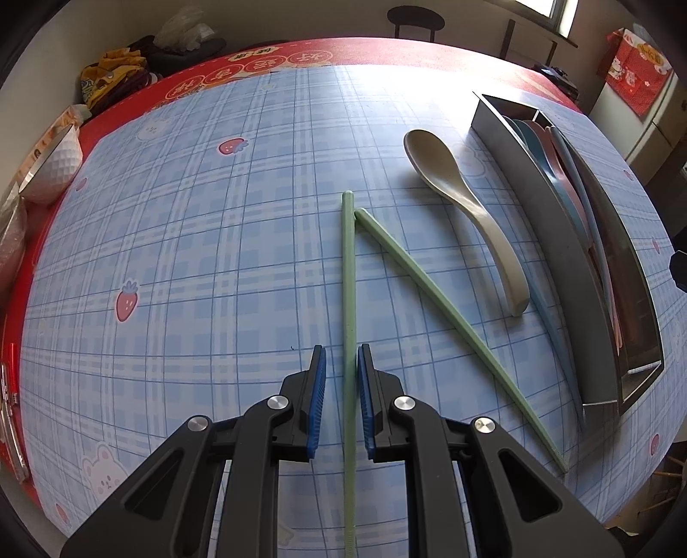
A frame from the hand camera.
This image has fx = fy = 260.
> Farther one, pixel (365, 450) or pixel (323, 220)?
That's pixel (323, 220).
> is pixel (223, 404) closer than 23 centimetres to the camera
yes
> Which object, pixel (484, 346) or pixel (400, 423), has more distance to the camera?
Pixel (484, 346) is more distant.
> Is it pixel (256, 137) or pixel (293, 304) that's closer to the camera?
pixel (293, 304)
> Not the pixel distance, the real one: how far is pixel (293, 304) from pixel (484, 346) in cm?
Around 10.6 centimetres, point to point.
> Please compute the straight-line distance between pixel (365, 450) and pixel (400, 423). Use cm.
I get 5.4 centimetres.
